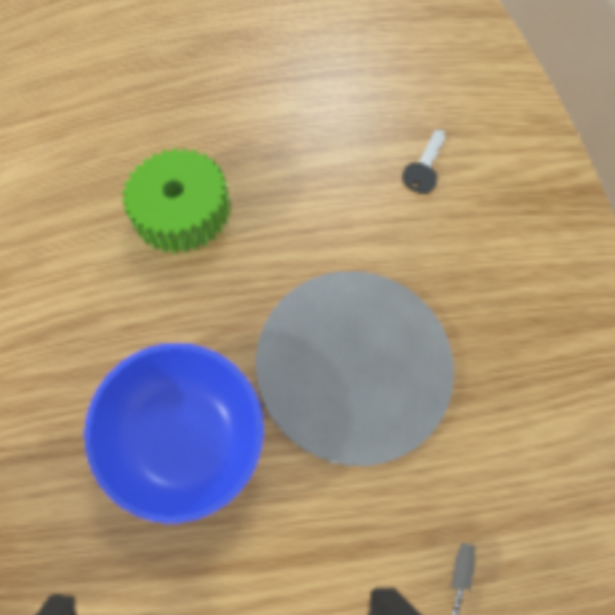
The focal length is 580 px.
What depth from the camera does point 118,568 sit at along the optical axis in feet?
0.799

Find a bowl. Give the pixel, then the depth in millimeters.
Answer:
[174, 432], 265 millimeters

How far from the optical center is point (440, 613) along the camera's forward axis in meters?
0.242

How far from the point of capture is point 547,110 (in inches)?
13.82

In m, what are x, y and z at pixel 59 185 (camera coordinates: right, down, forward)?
(-0.141, -0.079, 0.320)

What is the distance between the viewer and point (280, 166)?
325 millimetres

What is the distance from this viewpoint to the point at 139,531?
25.1cm

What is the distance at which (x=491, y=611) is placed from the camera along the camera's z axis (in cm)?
24.4

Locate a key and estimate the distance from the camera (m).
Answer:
(424, 169), 0.324 m

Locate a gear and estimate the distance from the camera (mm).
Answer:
[185,214], 286 mm

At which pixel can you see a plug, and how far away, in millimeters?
(461, 573), 241 millimeters

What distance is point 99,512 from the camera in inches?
9.96

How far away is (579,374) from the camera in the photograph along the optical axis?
0.945 feet

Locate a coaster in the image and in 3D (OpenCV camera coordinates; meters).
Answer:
(355, 368), at (0.023, 0.029, 0.279)

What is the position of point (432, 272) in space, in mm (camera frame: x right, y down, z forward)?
(66, -20, 304)
